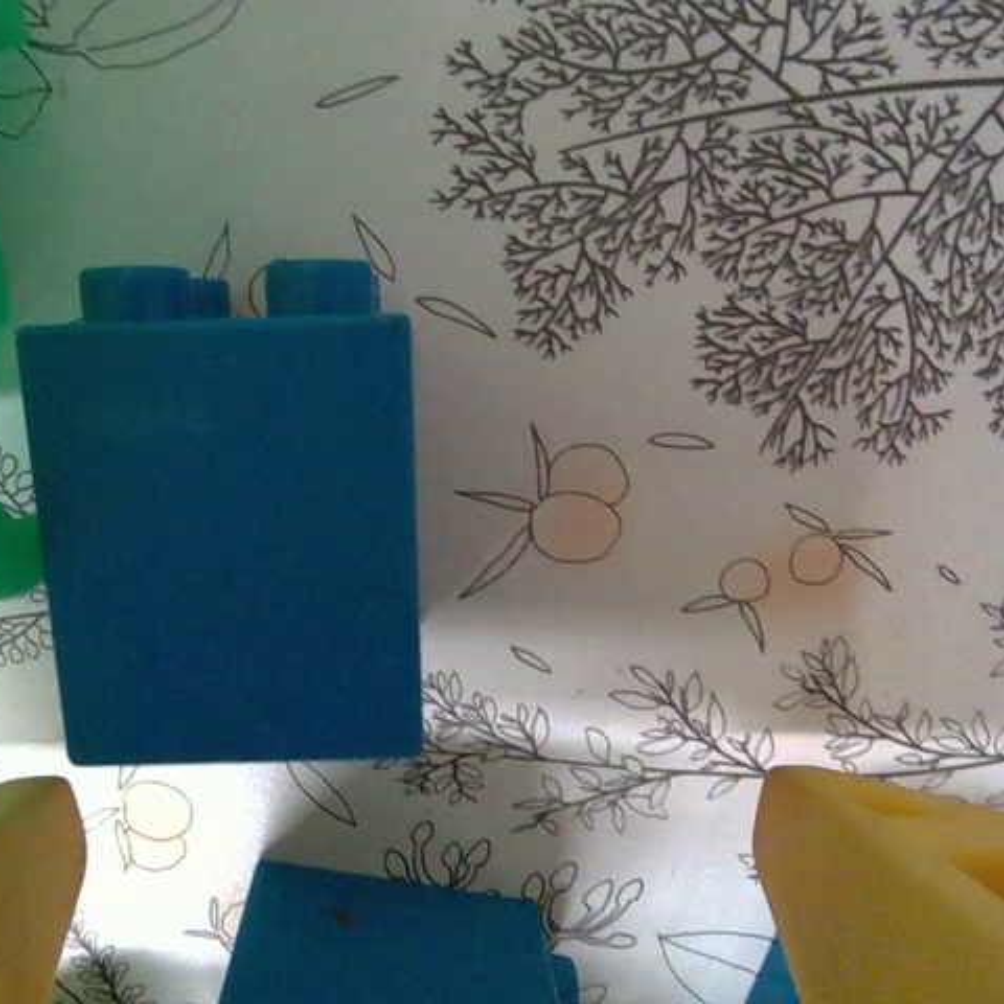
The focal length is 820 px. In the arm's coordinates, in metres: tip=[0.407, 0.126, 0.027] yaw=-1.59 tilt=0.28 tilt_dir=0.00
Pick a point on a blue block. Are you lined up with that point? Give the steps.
Blue block: pixel (327, 936)
Going straight down, the gripper lands at: (419, 759)
Gap right in the picture ≈ -0.012 m
Gap up in the picture ≈ -0.016 m
Picture right, in the arm's axes = (cos(yaw), sin(yaw)) = (cos(-1.59), sin(-1.59)) = (-0.019, -1.000)
Picture up, in the arm's axes = (-sin(yaw), cos(yaw)) = (1.000, -0.019)
Move = gap right × picture right + gap up × picture up = -0.012 × (-0.019, -1.000) + (-0.016) × (1.000, -0.019) = (-0.016, 0.012) m
Target = tip + move = (0.407, 0.126) + (-0.016, 0.012) = (0.391, 0.138) m
Length of the move = √((-0.016)² + 0.012²) = 0.02000 m
Lined up (within 0.02 m)? 0.02000 ≥ 0.02, so no
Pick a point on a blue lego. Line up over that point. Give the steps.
Blue lego: pixel (224, 461)
Going straight down, the gripper lands at: (419, 759)
Gap right in the picture ≈ -0.015 m
Gap up in the picture ≈ 0.044 m
Picture right, in the arm's axes = (cos(yaw), sin(yaw)) = (cos(-1.59), sin(-1.59)) = (-0.019, -1.000)
Picture up, in the arm's axes = (-sin(yaw), cos(yaw)) = (1.000, -0.019)
Move = gap right × picture right + gap up × picture up = -0.015 × (-0.019, -1.000) + 0.044 × (1.000, -0.019) = (0.044, 0.014) m
Target = tip + move = (0.407, 0.126) + (0.044, 0.014) = (0.451, 0.140) m
Length of the move = √(0.044² + 0.014²) = 0.046 m
Already lined up (within 0.02 m)? 0.046 ≥ 0.02, so no
